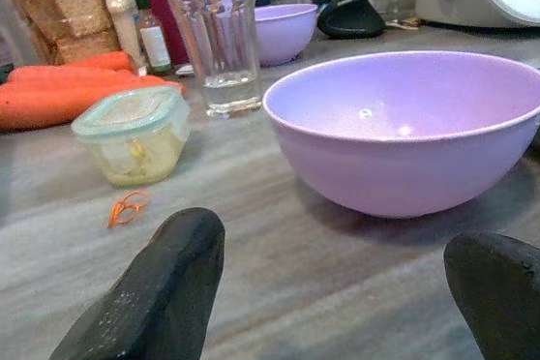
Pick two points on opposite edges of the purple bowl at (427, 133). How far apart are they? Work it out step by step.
Real span ~ 11.7 cm
Endpoints: (276, 139), (537, 129)
Span in the image = sqrt((537 - 276)**2 + (139 - 129)**2) = 261 px
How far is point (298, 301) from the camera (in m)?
0.174
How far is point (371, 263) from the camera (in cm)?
19.0
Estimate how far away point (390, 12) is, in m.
0.710
